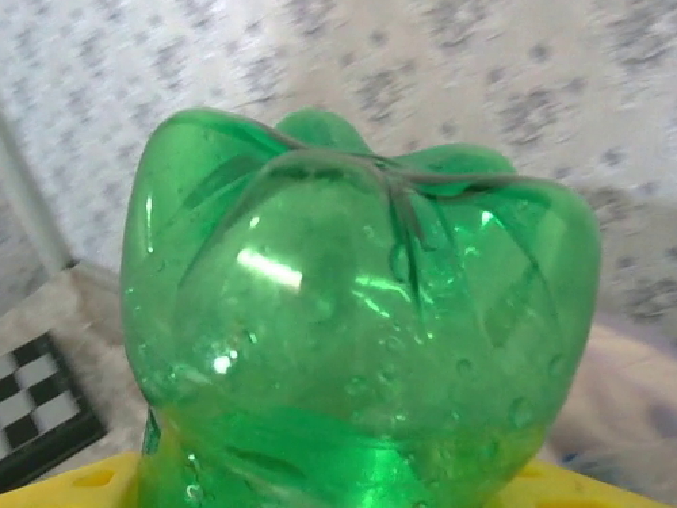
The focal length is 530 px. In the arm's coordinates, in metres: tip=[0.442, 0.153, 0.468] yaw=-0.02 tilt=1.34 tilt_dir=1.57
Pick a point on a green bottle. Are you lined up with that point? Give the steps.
Green bottle: at (358, 356)
Where the gripper would land if it went straight down: (304, 475)
Offset right in the image ~ 0.010 m
Offset up in the image ~ -0.011 m, ignoring height (the point only appears above the landing spot because of the viewpoint)
Image right, in the arm's axes = (cos(yaw), sin(yaw)) = (cos(-0.02), sin(-0.02)) = (1.000, -0.020)
Image up, in the arm's axes = (-sin(yaw), cos(yaw)) = (0.020, 1.000)
Move = offset right * image right + offset up * image up = 0.010 * (1.000, -0.020) + (-0.011) * (0.020, 1.000) = (0.010, -0.011) m
Target = tip + move = (0.442, 0.153) + (0.010, -0.011) = (0.452, 0.142) m
Distance to move = sqrt(0.010**2 + (-0.011)**2) = 0.015 m
Lined up (within 0.02 m)? 0.015 < 0.02, so yes
